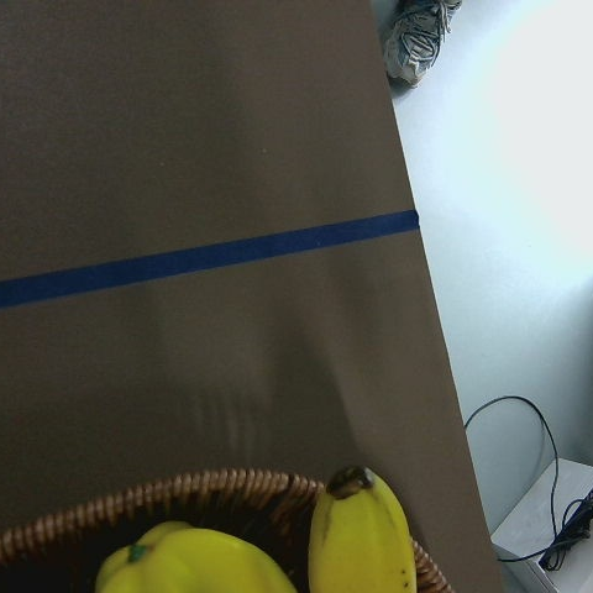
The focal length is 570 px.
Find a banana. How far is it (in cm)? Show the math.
Location: (361, 550)
Endpoints: (311, 529), (408, 529)
Apparent size = 408 - 311 = 97 px
True size ≈ 3.2 cm
Distance = focal length · true size / apparent size = 570 · 3.2 / 97 = 18.8 cm
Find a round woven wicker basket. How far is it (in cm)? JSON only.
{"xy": [56, 552], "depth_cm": 18.9}
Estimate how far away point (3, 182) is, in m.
0.221
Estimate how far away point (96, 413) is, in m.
0.227
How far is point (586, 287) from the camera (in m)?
1.243
